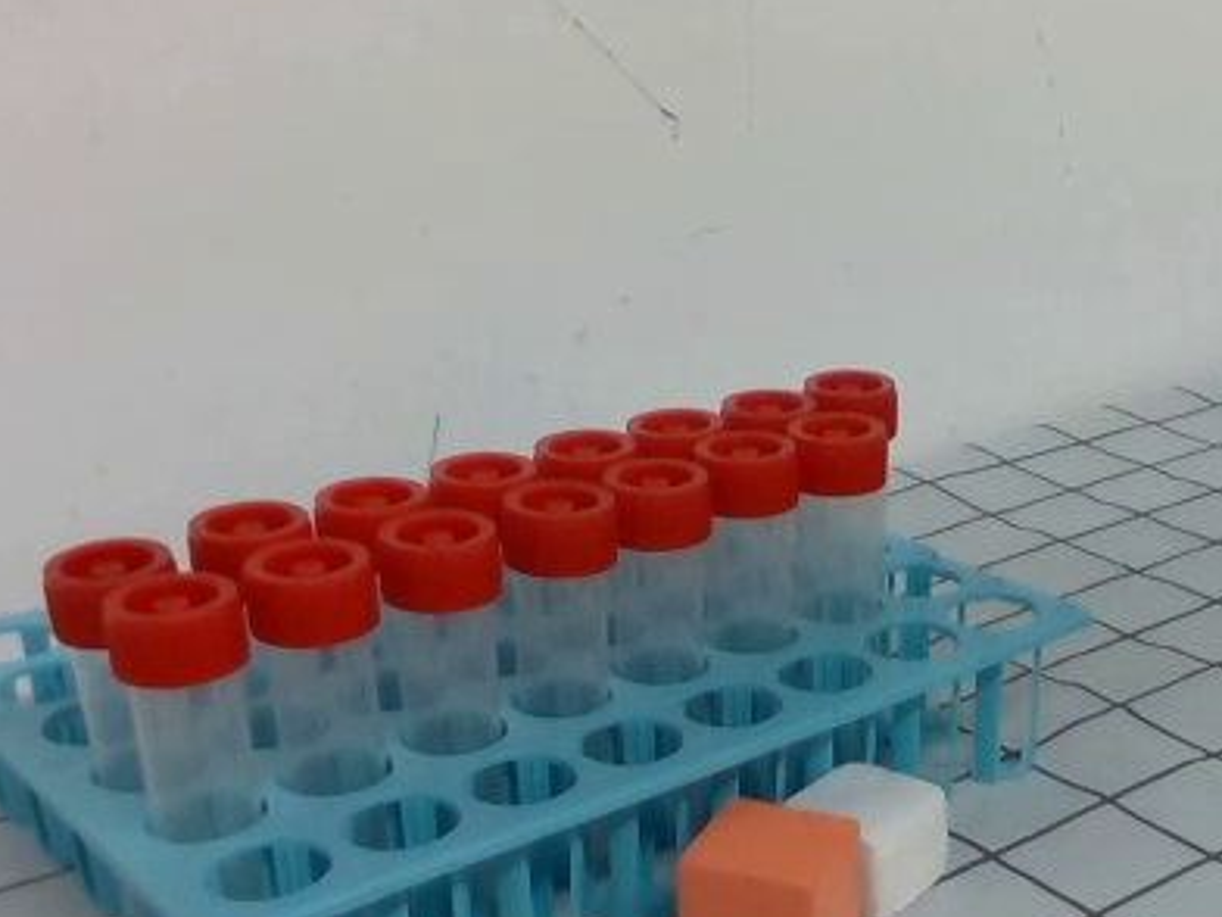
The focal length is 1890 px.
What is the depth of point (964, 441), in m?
0.912
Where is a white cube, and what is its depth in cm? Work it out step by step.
Pixel: (899, 809)
Edge pixels: (846, 765), (926, 888)
Apparent size = √((926 − 846)² + (888 − 765)²) = 147 px
True size ≈ 4.0 cm
Depth = focal length × true size ÷ apparent size = 1890 × 4.0 ÷ 147 = 51.4 cm
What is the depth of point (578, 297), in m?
0.727
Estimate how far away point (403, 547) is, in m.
0.460
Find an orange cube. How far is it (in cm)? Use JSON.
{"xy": [768, 887], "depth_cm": 46.8}
